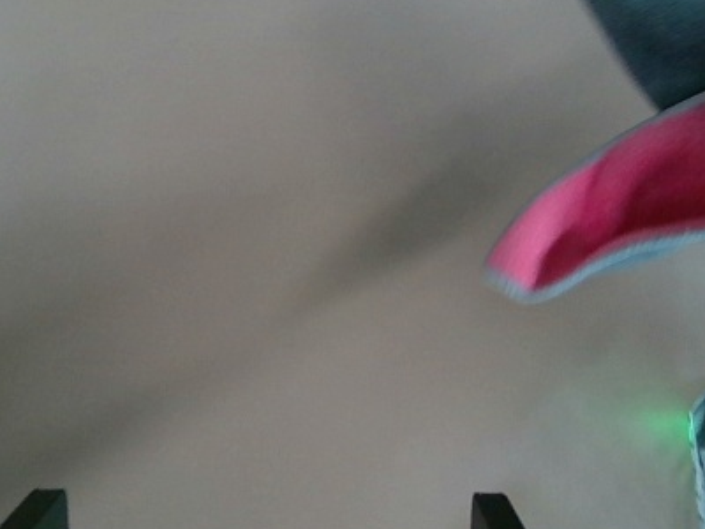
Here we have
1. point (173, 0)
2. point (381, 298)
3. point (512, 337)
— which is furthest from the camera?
point (512, 337)

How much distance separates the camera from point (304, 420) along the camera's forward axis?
51.1cm

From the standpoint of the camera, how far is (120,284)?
0.413 meters

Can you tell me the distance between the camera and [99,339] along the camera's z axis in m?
0.409

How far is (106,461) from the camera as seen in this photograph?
0.420 m

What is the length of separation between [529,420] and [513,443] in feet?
0.095

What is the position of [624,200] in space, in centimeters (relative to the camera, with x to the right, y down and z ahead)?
(11.3, -2.7, 28.8)

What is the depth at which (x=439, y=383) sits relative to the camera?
23.43 inches

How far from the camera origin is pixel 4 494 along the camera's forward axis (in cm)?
38.4

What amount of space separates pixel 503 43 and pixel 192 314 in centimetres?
36.0

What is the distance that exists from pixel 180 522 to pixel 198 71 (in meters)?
0.299

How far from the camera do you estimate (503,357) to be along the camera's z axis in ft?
2.107

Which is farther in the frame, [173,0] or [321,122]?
[321,122]

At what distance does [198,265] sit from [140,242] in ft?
0.140

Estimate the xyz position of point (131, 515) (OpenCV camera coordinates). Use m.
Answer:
(-0.142, 0.162, 0.434)

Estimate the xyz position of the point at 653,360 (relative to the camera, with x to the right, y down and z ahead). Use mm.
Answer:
(346, 111, 808)

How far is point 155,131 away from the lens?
0.417m

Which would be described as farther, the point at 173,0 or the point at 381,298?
the point at 381,298

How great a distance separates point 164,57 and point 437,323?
1.019 feet

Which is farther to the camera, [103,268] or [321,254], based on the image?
[321,254]

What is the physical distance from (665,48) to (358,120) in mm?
252

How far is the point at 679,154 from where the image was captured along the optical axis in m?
0.280

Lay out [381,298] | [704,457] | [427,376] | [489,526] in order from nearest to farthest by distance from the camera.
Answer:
[489,526]
[381,298]
[427,376]
[704,457]
